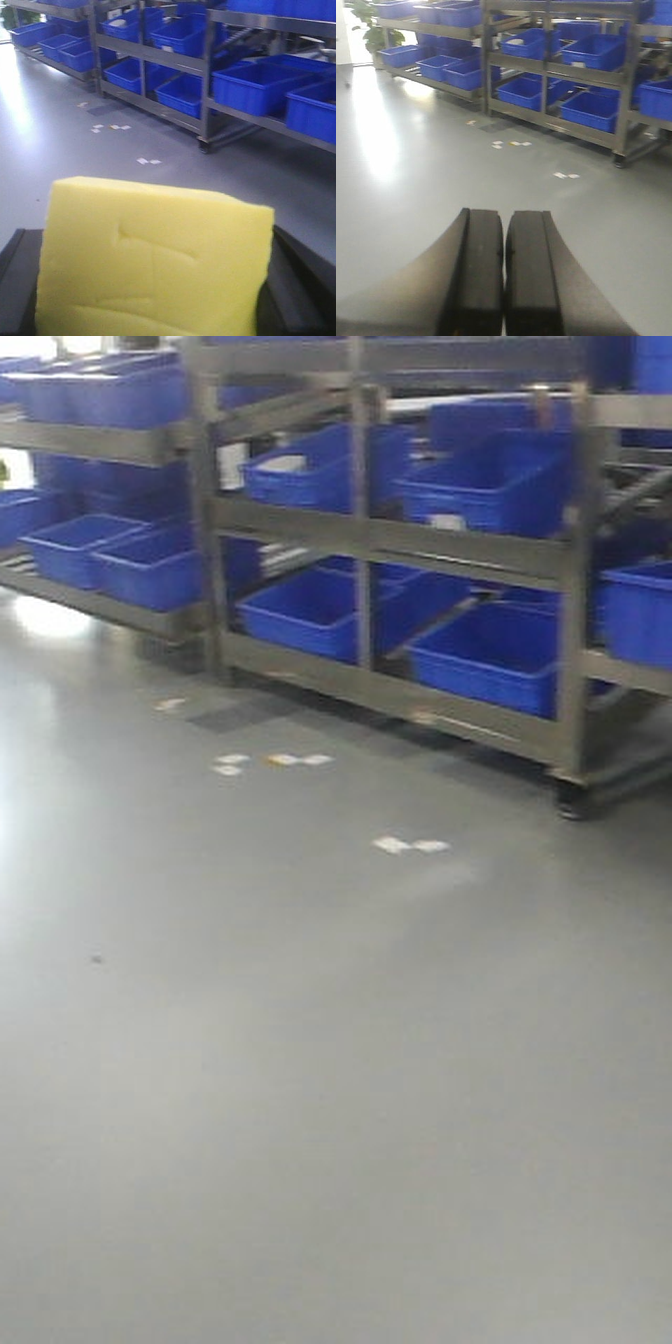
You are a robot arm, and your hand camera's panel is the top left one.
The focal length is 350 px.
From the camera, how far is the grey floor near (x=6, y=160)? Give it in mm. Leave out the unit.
2177

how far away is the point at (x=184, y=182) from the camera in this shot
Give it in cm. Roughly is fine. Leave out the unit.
197

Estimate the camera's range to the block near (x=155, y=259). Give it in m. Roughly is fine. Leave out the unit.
0.09

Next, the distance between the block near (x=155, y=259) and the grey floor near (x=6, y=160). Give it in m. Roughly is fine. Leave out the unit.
2.34

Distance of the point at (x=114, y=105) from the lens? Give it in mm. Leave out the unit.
2980

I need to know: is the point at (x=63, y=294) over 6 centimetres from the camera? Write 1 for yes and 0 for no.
1

